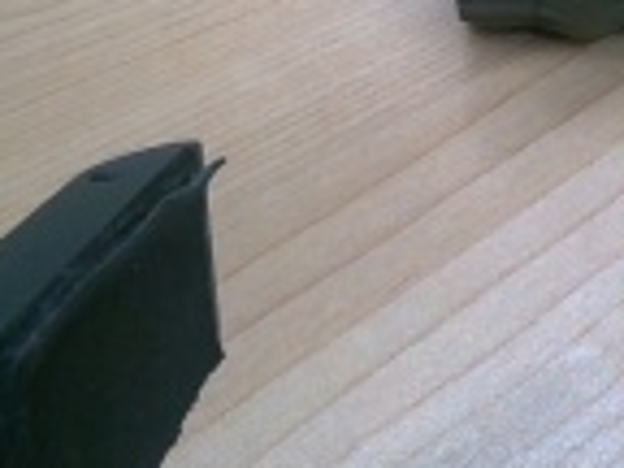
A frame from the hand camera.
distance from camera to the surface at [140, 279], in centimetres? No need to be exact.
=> Depth: 8 centimetres.
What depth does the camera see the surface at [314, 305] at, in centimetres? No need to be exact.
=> The camera is 17 centimetres from the surface at [314, 305].
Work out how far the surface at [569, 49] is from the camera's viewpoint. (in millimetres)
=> Somewhere near 186 millimetres.
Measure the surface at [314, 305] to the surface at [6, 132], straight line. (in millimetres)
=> My estimate is 75 millimetres.
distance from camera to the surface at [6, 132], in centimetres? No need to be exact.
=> Close to 20 centimetres.
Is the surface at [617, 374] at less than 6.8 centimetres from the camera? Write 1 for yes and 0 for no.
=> 0
